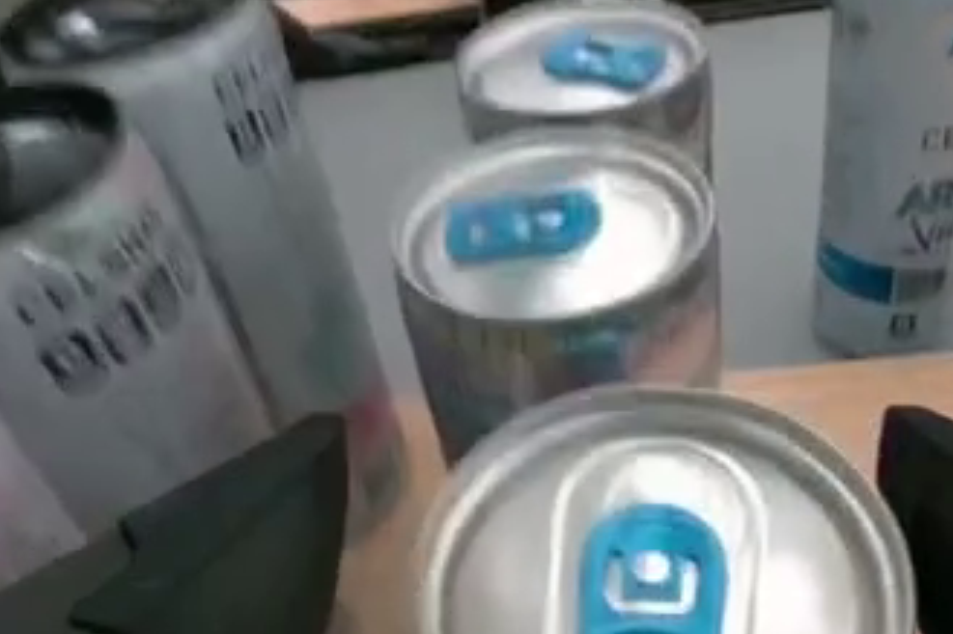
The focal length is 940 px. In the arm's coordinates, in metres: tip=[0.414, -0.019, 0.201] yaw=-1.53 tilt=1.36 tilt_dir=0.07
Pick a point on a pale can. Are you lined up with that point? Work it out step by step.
Pale can: at (939, 94)
Where the gripper would land if lowered vertically: (591, 459)
Error right in the picture ≈ 0.117 m
Error up in the picture ≈ 0.182 m
Picture right, in the arm's axes = (cos(yaw), sin(yaw)) = (cos(-1.53), sin(-1.53)) = (0.041, -0.999)
Picture up, in the arm's axes = (-sin(yaw), cos(yaw)) = (0.999, 0.041)
Move = error right × picture right + error up × picture up = 0.117 × (0.041, -0.999) + 0.182 × (0.999, 0.041) = (0.187, -0.109) m
New position = tip + move = (0.414, -0.019) + (0.187, -0.109) = (0.601, -0.128) m
Length of the move = √(0.187² + (-0.109)²) = 0.216 m
Lined up (within 0.02 m)? 0.216 ≥ 0.02, so no
